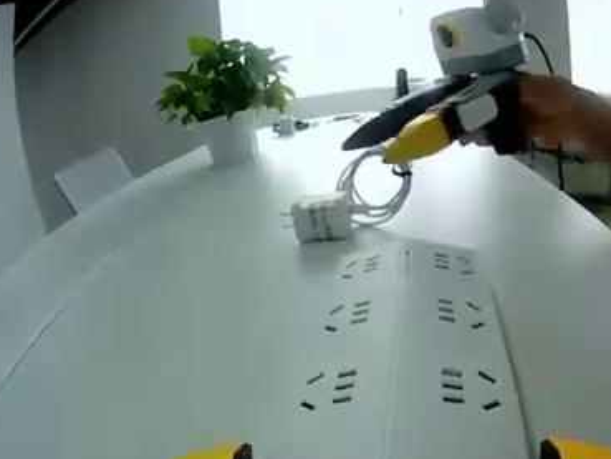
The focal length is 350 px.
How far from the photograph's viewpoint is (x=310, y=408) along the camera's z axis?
123 mm

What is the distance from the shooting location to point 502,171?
0.432 metres

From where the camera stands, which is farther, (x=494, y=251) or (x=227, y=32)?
(x=227, y=32)

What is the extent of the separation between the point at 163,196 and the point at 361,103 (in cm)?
174.9

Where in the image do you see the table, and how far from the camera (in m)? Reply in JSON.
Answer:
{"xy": [141, 320], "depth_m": 0.262}

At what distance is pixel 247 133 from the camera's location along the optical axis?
0.857 metres

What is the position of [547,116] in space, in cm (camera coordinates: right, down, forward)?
(21.3, -11.5, 25.7)

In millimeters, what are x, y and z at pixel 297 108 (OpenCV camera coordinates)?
(-84, -799, 2237)

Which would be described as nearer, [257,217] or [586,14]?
[257,217]

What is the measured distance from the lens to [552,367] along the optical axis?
129mm

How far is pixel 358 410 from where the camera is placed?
0.111m

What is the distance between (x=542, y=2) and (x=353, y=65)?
4.630ft

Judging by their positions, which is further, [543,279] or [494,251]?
[494,251]

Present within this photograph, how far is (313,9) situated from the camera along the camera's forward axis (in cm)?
205.9

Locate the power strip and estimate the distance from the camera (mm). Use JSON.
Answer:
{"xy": [398, 428], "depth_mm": 99}

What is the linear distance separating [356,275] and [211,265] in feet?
0.574

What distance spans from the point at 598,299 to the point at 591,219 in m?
0.143

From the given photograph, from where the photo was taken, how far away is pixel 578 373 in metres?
0.119

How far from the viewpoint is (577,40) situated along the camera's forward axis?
1.651 metres
